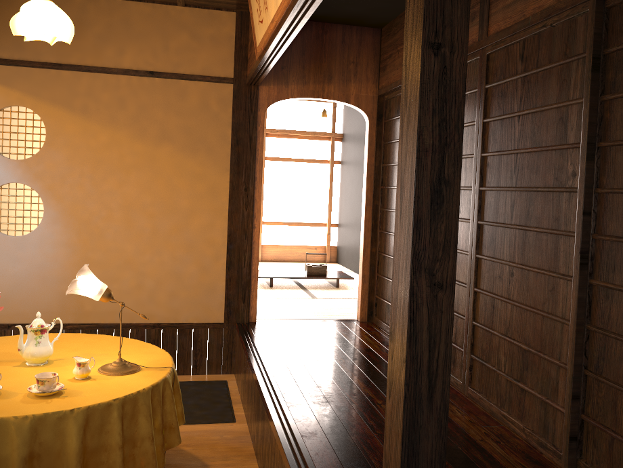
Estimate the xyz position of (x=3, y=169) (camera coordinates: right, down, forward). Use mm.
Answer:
(-2384, -502, 4660)

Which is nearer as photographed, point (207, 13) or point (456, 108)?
point (456, 108)

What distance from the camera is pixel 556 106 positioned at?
2.70m

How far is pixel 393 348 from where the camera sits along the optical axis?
135 centimetres

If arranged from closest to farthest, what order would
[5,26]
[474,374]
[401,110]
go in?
[401,110] → [474,374] → [5,26]

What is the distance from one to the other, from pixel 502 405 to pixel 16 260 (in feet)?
12.2

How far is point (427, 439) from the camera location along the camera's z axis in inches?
51.2

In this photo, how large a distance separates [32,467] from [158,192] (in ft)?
9.43

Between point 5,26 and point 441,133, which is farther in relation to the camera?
point 5,26

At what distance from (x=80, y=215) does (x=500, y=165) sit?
328 centimetres

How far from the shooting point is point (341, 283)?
7.56m

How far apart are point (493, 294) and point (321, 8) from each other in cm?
270

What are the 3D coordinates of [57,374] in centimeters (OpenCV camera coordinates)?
(-107, 59, 256)

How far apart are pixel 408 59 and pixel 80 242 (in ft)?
13.5

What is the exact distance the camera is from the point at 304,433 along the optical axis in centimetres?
288

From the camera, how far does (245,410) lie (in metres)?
4.24

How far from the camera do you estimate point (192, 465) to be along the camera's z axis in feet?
11.4

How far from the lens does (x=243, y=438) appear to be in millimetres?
3864

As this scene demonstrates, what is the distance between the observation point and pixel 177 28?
4.84 metres

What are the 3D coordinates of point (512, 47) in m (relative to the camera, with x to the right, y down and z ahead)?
(1.06, -0.97, 3.10)

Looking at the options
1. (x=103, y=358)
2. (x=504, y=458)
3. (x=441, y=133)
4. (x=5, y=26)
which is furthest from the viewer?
(x=5, y=26)

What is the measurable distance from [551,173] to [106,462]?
90.9 inches

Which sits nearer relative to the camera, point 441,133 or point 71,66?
point 441,133
